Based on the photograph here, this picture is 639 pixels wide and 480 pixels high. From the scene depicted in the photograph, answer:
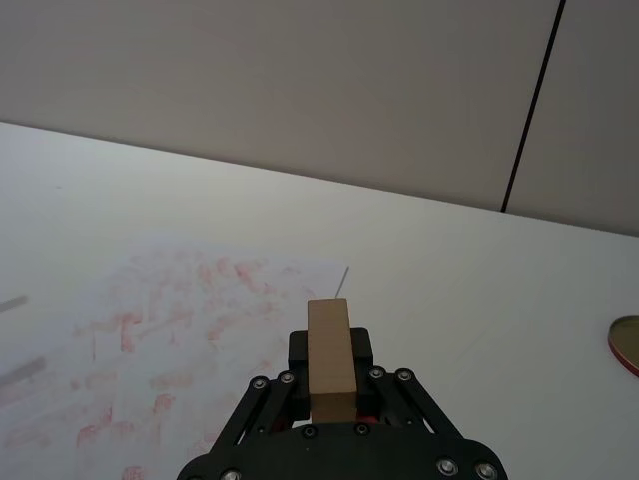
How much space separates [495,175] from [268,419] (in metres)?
0.405

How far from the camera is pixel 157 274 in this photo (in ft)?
1.113

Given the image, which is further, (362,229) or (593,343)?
(362,229)

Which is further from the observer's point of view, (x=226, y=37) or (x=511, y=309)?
(x=226, y=37)

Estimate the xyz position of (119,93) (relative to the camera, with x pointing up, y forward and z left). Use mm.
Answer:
(211, 559, 291)

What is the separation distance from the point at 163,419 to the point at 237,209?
24.7 cm

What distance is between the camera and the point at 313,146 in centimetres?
49.9

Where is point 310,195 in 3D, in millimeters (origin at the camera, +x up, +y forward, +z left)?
(53, 464, 14)

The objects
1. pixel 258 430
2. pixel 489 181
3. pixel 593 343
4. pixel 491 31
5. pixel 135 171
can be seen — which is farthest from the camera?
pixel 135 171

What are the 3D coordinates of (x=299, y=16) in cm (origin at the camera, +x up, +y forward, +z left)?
(24.6, 42.9, 2.5)

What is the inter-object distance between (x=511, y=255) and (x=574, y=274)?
54 mm

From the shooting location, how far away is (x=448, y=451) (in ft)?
0.330

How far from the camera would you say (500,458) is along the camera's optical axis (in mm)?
216

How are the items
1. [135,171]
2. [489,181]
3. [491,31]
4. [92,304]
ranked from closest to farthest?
[92,304] → [491,31] → [489,181] → [135,171]

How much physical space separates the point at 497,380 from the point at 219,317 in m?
0.202

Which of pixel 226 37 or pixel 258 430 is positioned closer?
pixel 258 430

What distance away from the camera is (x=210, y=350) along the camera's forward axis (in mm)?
273

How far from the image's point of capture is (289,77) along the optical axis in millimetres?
466

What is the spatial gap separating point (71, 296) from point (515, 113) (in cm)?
45.0

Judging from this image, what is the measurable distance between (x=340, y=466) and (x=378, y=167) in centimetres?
41.7

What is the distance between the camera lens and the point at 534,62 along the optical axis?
37.9cm

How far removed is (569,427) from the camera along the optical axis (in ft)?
0.764

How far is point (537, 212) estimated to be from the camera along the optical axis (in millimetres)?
444
